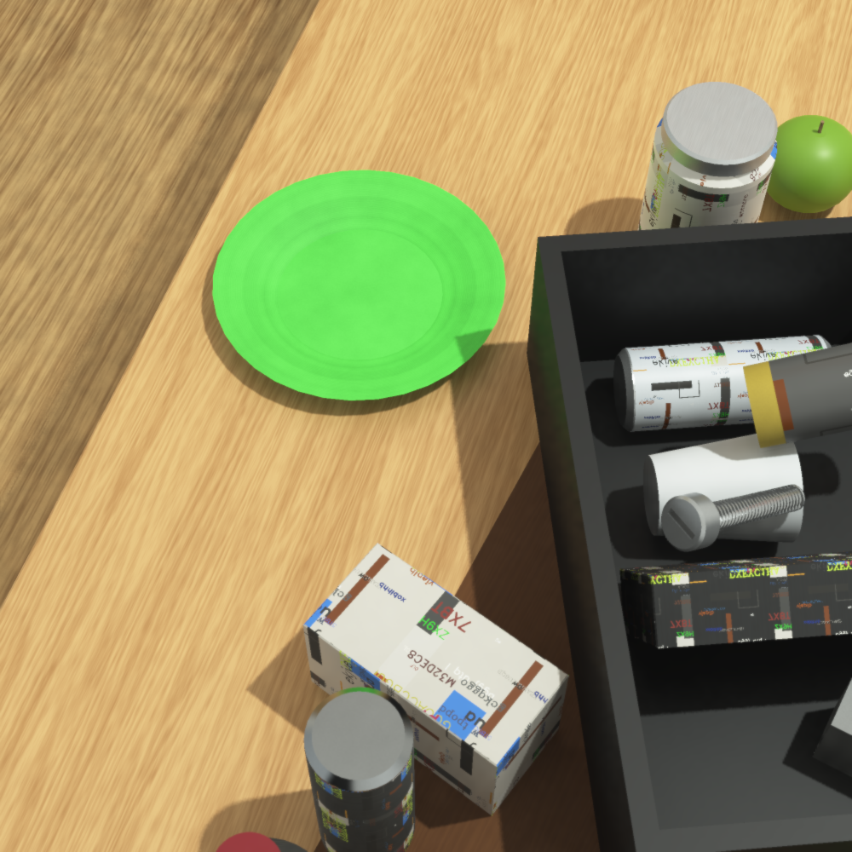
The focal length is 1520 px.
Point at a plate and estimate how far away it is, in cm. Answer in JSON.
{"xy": [359, 284], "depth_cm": 104.7}
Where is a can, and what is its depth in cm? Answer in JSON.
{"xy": [362, 771], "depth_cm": 72.1}
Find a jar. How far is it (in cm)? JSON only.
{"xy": [710, 158], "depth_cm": 94.2}
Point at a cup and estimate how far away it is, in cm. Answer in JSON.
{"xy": [724, 480], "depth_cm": 88.9}
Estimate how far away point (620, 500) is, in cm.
95.3
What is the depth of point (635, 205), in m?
1.092
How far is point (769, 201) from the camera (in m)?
1.094
